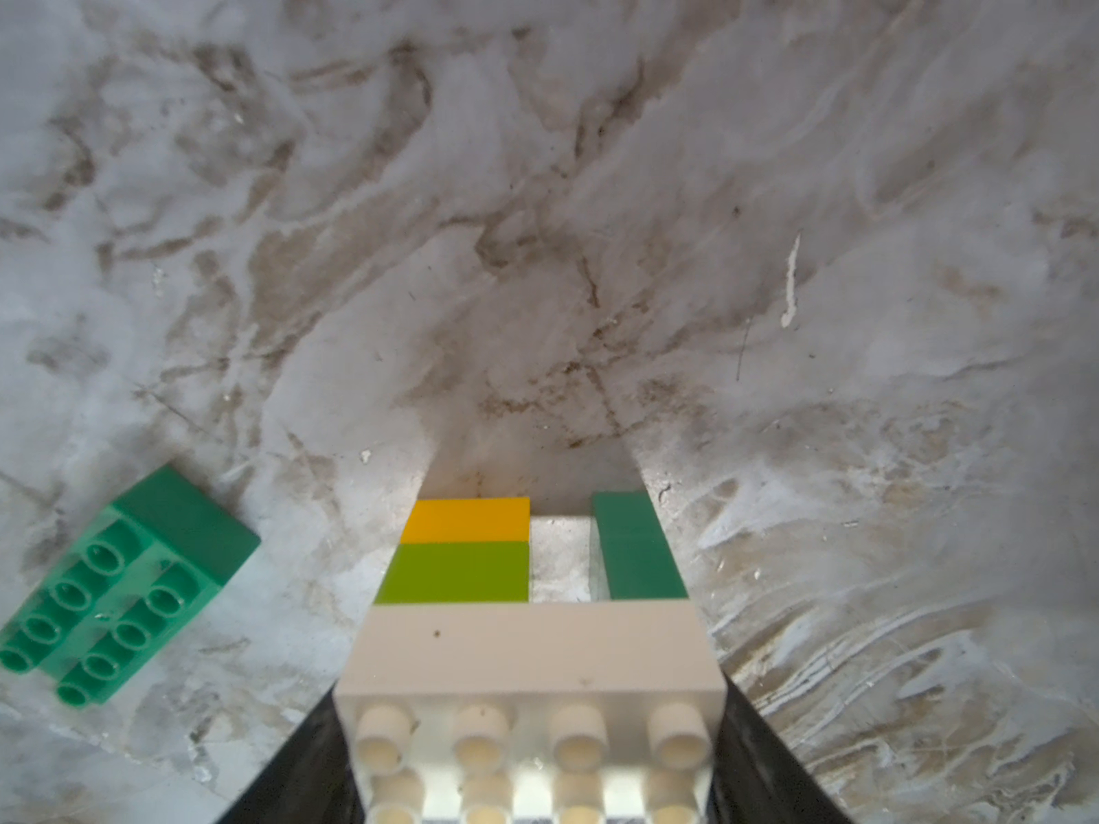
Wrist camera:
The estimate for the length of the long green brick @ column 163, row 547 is 2.6 in.
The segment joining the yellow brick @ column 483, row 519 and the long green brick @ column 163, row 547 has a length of 3.0 in.
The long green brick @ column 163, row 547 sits 4.4 in from the camera.
